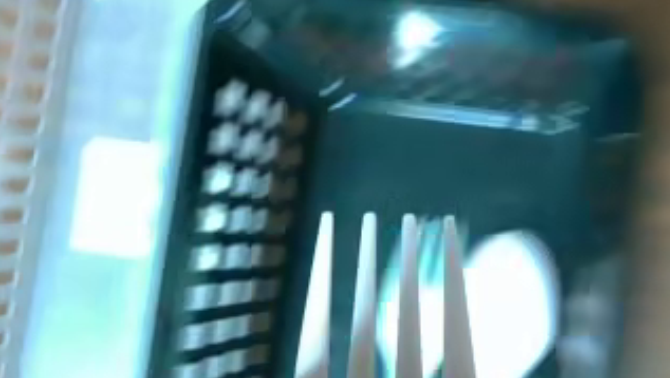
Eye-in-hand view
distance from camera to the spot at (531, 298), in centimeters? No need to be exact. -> 24
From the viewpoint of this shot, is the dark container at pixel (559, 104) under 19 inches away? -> yes
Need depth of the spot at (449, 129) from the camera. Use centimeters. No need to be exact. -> 25
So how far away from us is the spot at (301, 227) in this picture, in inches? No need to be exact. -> 10
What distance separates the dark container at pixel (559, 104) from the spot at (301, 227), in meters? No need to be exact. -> 0.10
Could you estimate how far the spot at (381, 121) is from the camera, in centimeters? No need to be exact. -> 26
